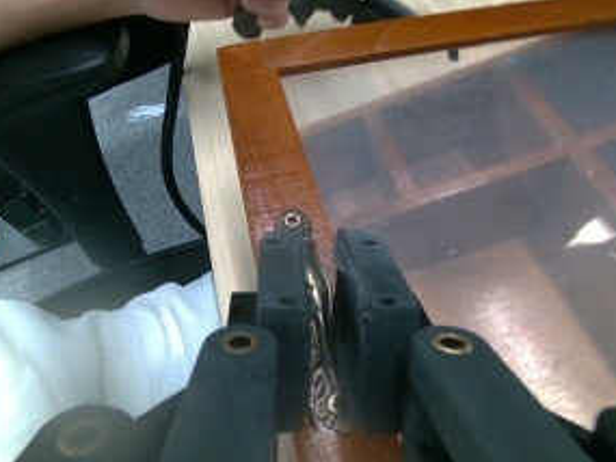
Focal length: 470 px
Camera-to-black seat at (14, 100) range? 0.317 m.
